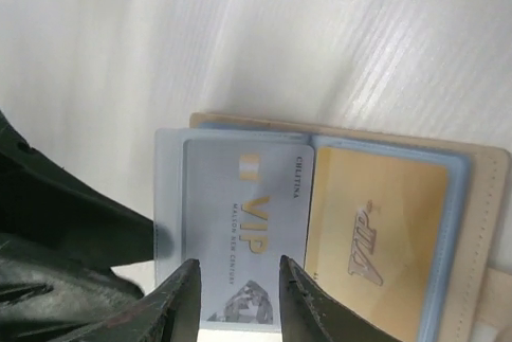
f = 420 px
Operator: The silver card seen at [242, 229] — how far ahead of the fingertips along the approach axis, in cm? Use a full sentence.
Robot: Looking down the gripper's axis, the fingertips are behind the silver card seen at [242, 229] by 3.4 centimeters.
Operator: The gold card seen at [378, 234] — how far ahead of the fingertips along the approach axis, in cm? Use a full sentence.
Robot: Looking down the gripper's axis, the fingertips are behind the gold card seen at [378, 234] by 2.0 centimeters.
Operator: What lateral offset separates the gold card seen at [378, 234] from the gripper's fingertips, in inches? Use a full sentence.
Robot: The left/right displacement of the gold card seen at [378, 234] relative to the tool tip is 2.2 inches right.
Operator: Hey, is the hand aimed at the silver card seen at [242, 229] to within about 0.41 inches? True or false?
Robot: false
